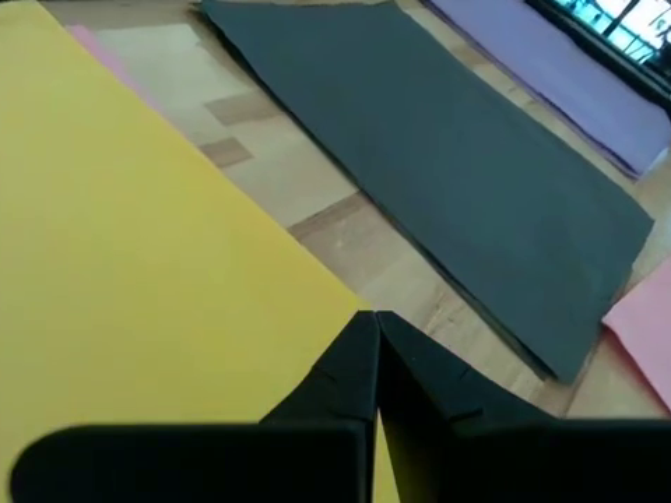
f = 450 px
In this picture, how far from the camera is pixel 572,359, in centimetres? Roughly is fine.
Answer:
23 cm.
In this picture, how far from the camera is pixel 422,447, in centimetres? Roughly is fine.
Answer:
7 cm.
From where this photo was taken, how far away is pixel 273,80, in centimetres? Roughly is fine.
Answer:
28 cm.
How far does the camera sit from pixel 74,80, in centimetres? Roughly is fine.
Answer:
22 cm.
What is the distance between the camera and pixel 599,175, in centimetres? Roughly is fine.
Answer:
38 cm.
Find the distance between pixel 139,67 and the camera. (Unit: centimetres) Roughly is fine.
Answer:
25 cm.
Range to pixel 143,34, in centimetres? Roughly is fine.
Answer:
26 cm.
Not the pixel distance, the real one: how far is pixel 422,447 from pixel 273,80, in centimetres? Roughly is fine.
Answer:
26 cm.
